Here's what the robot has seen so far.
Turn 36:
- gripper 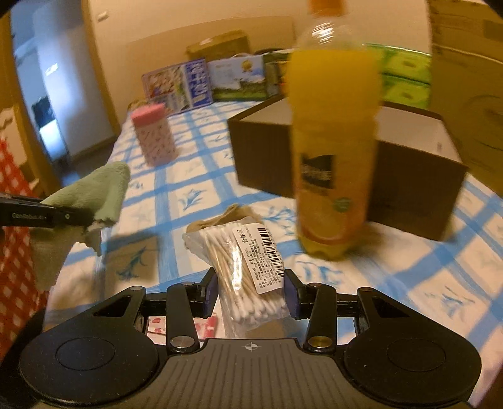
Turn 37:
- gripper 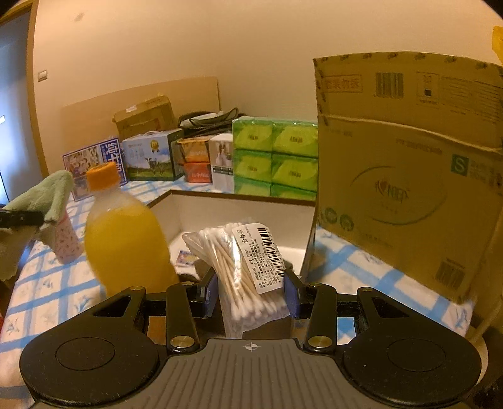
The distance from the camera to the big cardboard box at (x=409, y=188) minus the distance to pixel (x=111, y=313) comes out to two hundred fifty-eight millimetres.
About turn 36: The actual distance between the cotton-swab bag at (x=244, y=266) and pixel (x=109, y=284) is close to two hundred thirty-six millimetres.
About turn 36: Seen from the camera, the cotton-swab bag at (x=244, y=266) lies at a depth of one hundred thirty-four millimetres.
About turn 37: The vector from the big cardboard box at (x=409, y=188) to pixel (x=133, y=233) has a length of three hundred ninety-eight millimetres.
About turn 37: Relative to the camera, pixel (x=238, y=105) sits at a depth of one thousand six hundred thirty-three millimetres.
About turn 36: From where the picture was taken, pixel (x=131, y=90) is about one thousand four hundred millimetres away.
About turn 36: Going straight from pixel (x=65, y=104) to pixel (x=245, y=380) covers three thousand two hundred seventy-seven millimetres.
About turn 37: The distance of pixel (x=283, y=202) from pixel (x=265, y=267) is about three hundred twenty-five millimetres.
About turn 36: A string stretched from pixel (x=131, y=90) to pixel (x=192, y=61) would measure nine hundred thirteen millimetres.
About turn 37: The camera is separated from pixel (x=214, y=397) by thirty-nine millimetres.
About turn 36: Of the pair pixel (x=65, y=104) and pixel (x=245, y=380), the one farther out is pixel (x=65, y=104).
